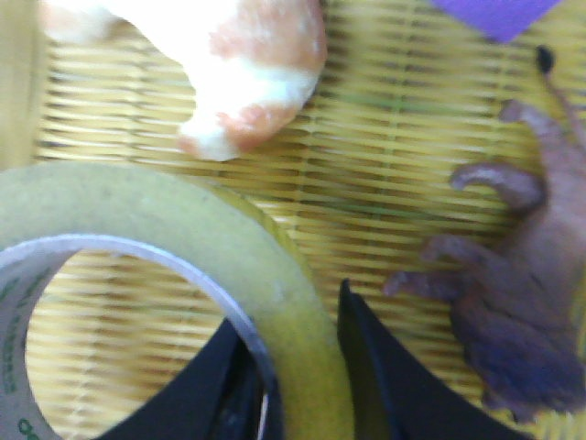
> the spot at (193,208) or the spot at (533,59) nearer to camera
the spot at (193,208)
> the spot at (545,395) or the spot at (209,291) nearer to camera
the spot at (209,291)
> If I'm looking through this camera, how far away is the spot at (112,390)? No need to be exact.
18 cm
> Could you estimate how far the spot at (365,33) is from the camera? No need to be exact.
18 cm
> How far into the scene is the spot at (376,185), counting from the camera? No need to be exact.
18 cm
